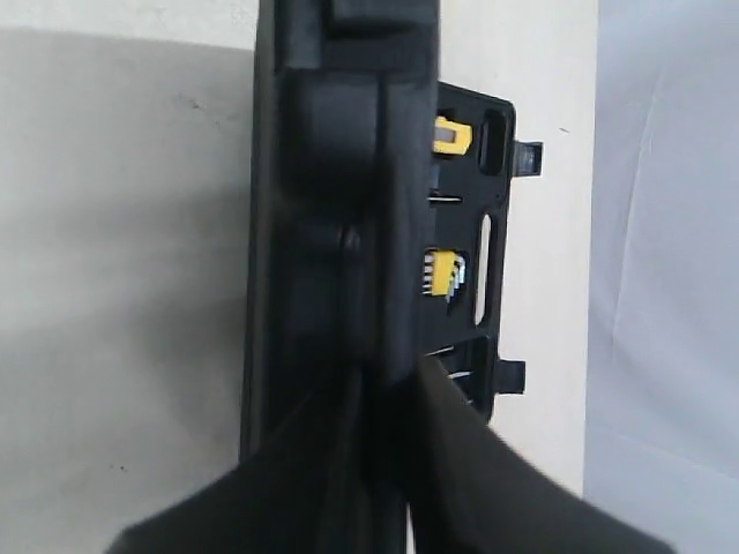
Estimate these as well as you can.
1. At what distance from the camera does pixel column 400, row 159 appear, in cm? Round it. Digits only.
10
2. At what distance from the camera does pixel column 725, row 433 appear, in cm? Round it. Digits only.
96
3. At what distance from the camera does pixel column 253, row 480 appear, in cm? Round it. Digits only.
7
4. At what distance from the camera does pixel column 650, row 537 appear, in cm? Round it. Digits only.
6
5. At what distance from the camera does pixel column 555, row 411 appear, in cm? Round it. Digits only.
64
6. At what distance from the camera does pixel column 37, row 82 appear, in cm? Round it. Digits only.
25
